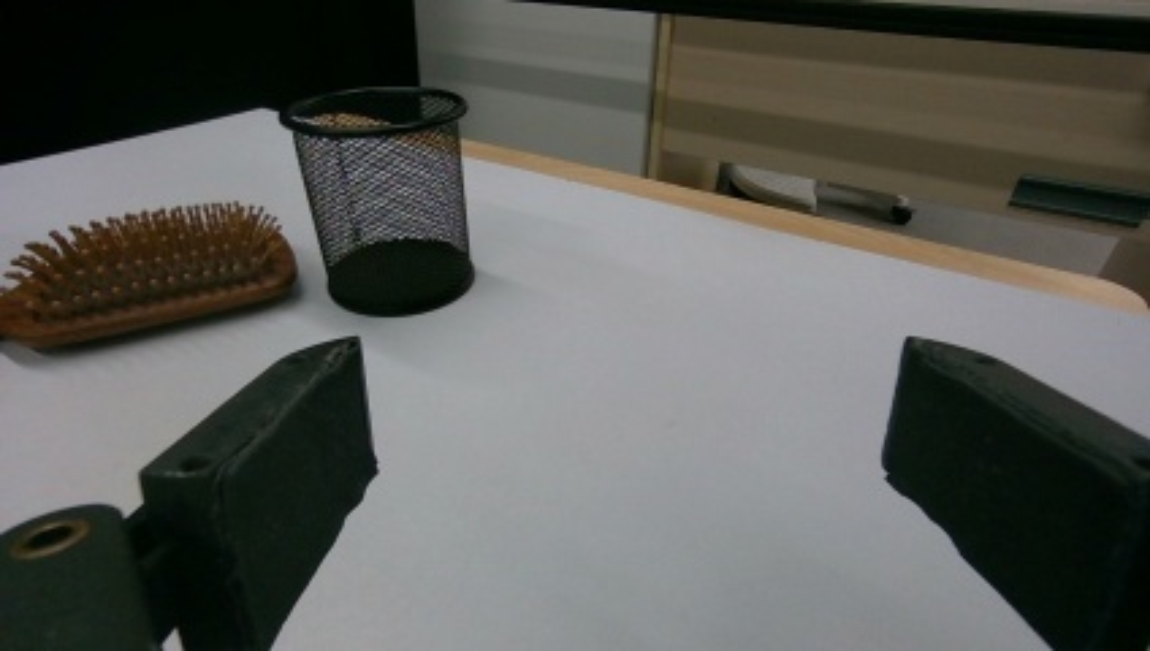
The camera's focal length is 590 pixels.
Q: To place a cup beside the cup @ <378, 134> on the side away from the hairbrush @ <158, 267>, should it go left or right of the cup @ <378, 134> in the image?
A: right
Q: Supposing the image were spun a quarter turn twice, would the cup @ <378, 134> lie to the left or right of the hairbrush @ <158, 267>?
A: left
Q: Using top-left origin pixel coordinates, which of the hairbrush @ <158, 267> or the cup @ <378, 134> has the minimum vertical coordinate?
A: the cup
